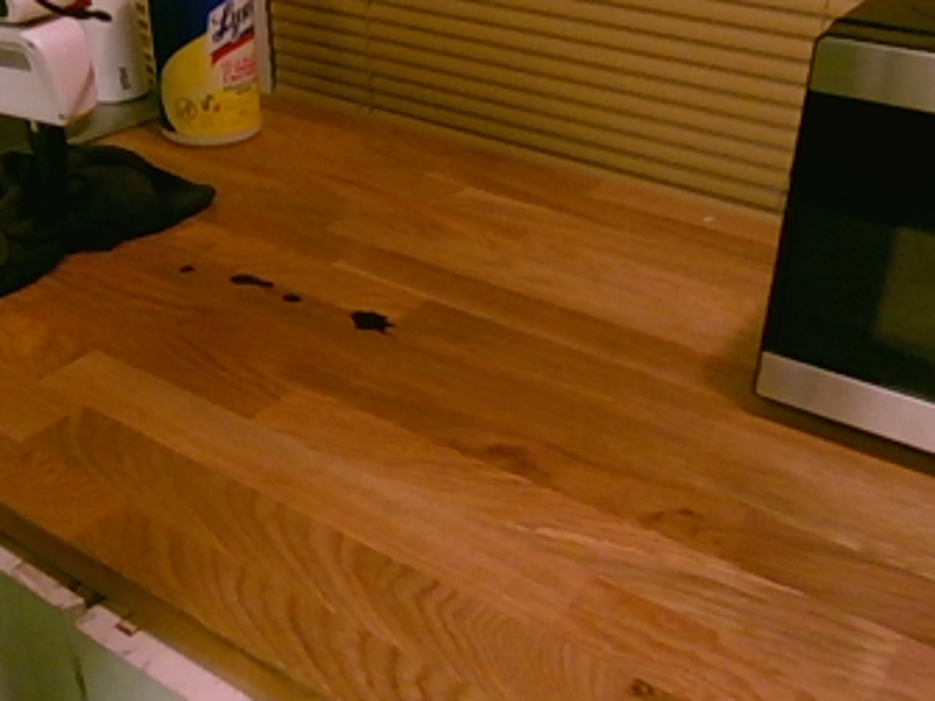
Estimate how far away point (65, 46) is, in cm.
80.0
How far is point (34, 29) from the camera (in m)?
0.784
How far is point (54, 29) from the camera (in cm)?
79.5
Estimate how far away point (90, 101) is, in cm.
82.9
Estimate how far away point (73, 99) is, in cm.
81.3
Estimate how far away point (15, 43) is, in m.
0.796
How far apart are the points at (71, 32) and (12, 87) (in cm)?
6.4
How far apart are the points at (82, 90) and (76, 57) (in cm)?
2.4
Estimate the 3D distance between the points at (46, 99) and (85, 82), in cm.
3.1
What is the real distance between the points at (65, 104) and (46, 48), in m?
0.042
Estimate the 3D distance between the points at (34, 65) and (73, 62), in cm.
2.7
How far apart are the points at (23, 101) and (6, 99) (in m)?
0.017
